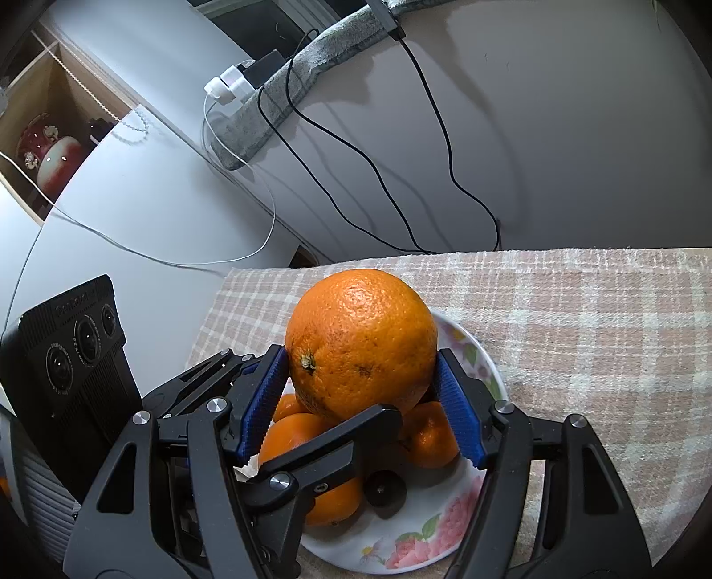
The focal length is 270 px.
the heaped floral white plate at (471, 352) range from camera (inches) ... 5
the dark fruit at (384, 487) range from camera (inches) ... 5
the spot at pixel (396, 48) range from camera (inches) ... 8
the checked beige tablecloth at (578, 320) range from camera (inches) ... 5
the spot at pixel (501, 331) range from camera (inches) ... 6
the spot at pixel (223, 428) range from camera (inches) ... 3
